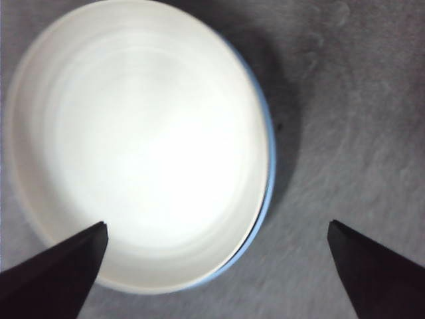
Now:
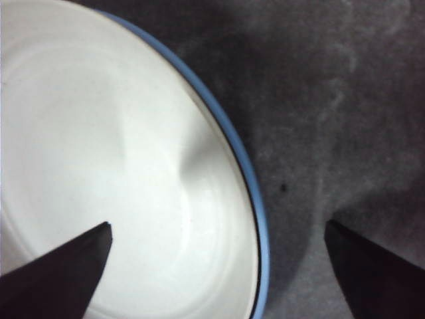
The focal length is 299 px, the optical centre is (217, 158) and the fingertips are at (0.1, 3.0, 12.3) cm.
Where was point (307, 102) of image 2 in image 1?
[295, 68]
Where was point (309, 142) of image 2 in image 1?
[296, 93]
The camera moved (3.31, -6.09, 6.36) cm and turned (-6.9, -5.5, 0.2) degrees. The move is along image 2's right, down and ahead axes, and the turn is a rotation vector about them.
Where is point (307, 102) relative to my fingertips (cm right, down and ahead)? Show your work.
In image 1: (295, 68)
Lens distortion: small
With the camera's turn undone = (295, 68) rotated by (6.9, 5.5, -0.2) degrees = (331, 23)
Parallax in y = 23 - 102 = -79 px
Pixels from centre = 23 - 158 = -135 px
Depth = (focal length * move down - pixels from centre * move ahead) / parallax = (299 * (-6.09) - (-135) * 6.36) / (-79) = (-1820.91 - (-858.6)) / (-79) = -962.31 / (-79) = 12.2 cm
Right of the camera = (x - centre x) * depth / focal length = (307 - 217) * 12.2 / 299 = 3.7 cm
Down from the camera = (y - centre y) * depth / focal length = (102 - 158) * 12.2 / 299 = -2.3 cm
Offset = (right, down, depth) - fingertips = (3.7, -2.3, 12.2) - (0.1, 3.0, 12.3) = (3.6, -5.3, -0.1) cm
Between the fingers? no
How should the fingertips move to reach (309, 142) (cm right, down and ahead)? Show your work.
In image 1: (296, 93)
Lens distortion: small
With the camera's turn undone = (296, 93) rotated by (6.9, 5.5, -0.2) degrees = (331, 51)
Parallax in y = 51 - 142 = -91 px
Pixels from centre = 51 - 158 = -107 px
Depth = (focal length * move down - pixels from centre * move ahead) / parallax = (299 * (-6.09) - (-107) * 6.36) / (-91) = (-1820.91 - (-680.52)) / (-91) = -1140.39 / (-91) = 12.5 cm
Right of the camera = (x - centre x) * depth / focal length = (309 - 217) * 12.5 / 299 = 3.8 cm
Down from the camera = (y - centre y) * depth / focal length = (142 - 158) * 12.5 / 299 = -0.7 cm
Offset = (right, down, depth) - fingertips = (3.8, -0.7, 12.5) - (0.1, 3.0, 12.3) = (3.7, -3.7, 0.2) cm
Between the fingers? no
